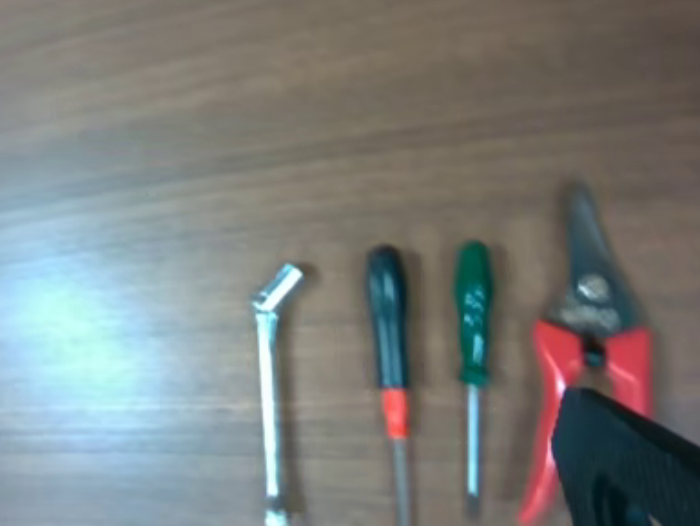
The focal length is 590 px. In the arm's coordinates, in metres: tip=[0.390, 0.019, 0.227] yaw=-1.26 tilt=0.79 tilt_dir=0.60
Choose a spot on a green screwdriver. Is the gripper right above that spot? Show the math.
Green screwdriver: at (476, 274)
Going straight down, the gripper lands at: (396, 398)
Gap right in the image ≈ 0.045 m
Gap up in the image ≈ 0.062 m
Image right, in the arm's axes = (cos(yaw), sin(yaw)) = (cos(-1.26), sin(-1.26)) = (0.306, -0.952)
Image up, in the arm's axes = (-sin(yaw), cos(yaw)) = (0.952, 0.306)
Move = gap right · image right + gap up · image up = 0.045 · (0.306, -0.952) + 0.062 · (0.952, 0.306) = (0.073, -0.024) m
Target = tip + move = (0.390, 0.019) + (0.073, -0.024) = (0.463, -0.005) m
Length of the move = √(0.073² + (-0.024)²) = 0.077 m
Lined up (within 0.02 m)? 0.077 ≥ 0.02, so no
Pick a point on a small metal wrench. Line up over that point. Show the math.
Small metal wrench: at (269, 300)
Going straight down, the gripper lands at: (396, 398)
Gap right in the image ≈ -0.069 m
Gap up in the image ≈ 0.054 m
Image right, in the arm's axes = (cos(yaw), sin(yaw)) = (cos(-1.26), sin(-1.26)) = (0.306, -0.952)
Image up, in the arm's axes = (-sin(yaw), cos(yaw)) = (0.952, 0.306)
Move = gap right · image right + gap up · image up = -0.069 · (0.306, -0.952) + 0.054 · (0.952, 0.306) = (0.030, 0.082) m
Target = tip + move = (0.390, 0.019) + (0.030, 0.082) = (0.420, 0.101) m
Length of the move = √(0.030² + 0.082²) = 0.087 m
Already lined up (within 0.02 m)? 0.087 ≥ 0.02, so no
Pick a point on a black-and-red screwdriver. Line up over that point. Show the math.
Black-and-red screwdriver: at (387, 269)
Going straight down, the gripper lands at: (396, 398)
Gap right in the image ≈ 0.000 m
Gap up in the image ≈ 0.067 m
Image right, in the arm's axes = (cos(yaw), sin(yaw)) = (cos(-1.26), sin(-1.26)) = (0.306, -0.952)
Image up, in the arm's axes = (-sin(yaw), cos(yaw)) = (0.952, 0.306)
Move = gap right · image right + gap up · image up = 0.000 · (0.306, -0.952) + 0.067 · (0.952, 0.306) = (0.064, 0.021) m
Target = tip + move = (0.390, 0.019) + (0.064, 0.021) = (0.454, 0.040) m
Length of the move = √(0.064² + 0.021²) = 0.067 m
Already lined up (within 0.02 m)? 0.067 ≥ 0.02, so no
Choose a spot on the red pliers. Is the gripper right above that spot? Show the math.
Red pliers: at (592, 334)
Going straight down, the gripper lands at: (396, 398)
Gap right in the image ≈ 0.097 m
Gap up in the image ≈ 0.031 m
Image right, in the arm's axes = (cos(yaw), sin(yaw)) = (cos(-1.26), sin(-1.26)) = (0.306, -0.952)
Image up, in the arm's axes = (-sin(yaw), cos(yaw)) = (0.952, 0.306)
Move = gap right · image right + gap up · image up = 0.097 · (0.306, -0.952) + 0.031 · (0.952, 0.306) = (0.059, -0.083) m
Target = tip + move = (0.390, 0.019) + (0.059, -0.083) = (0.449, -0.064) m
Length of the move = √(0.059² + (-0.083)²) = 0.102 m
Lined up (within 0.02 m)? 0.102 ≥ 0.02, so no
